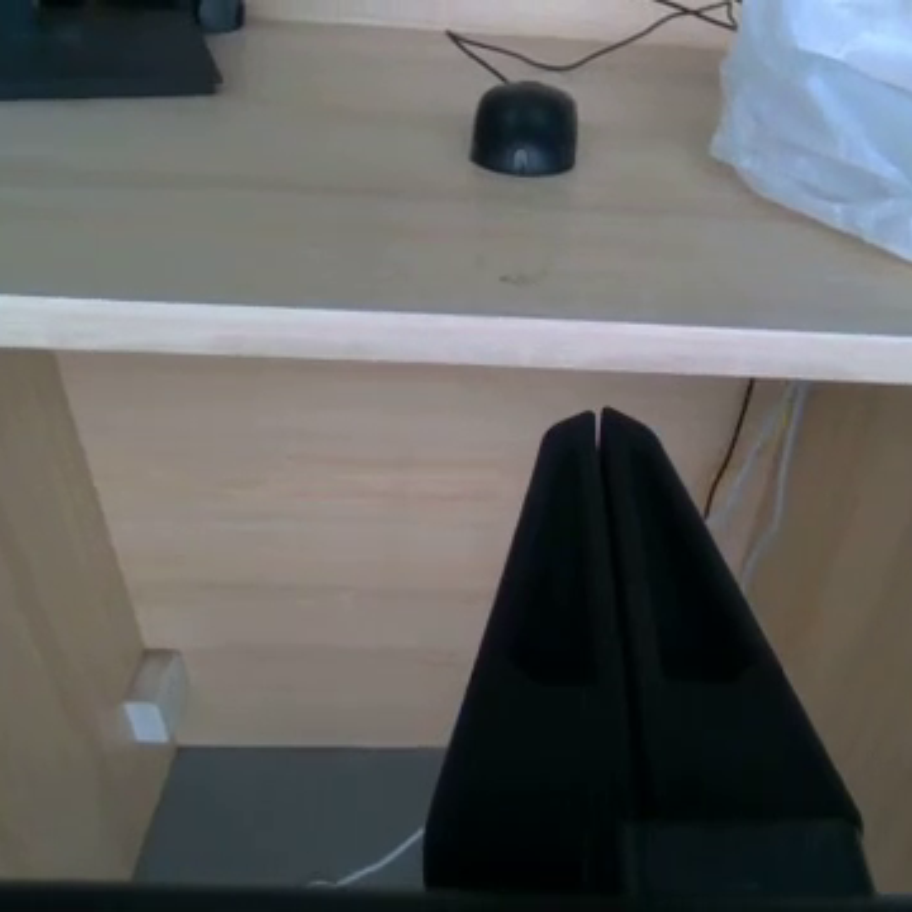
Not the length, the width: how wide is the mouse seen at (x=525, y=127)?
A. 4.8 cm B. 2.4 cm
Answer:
A.
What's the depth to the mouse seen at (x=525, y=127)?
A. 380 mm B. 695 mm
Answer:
A.
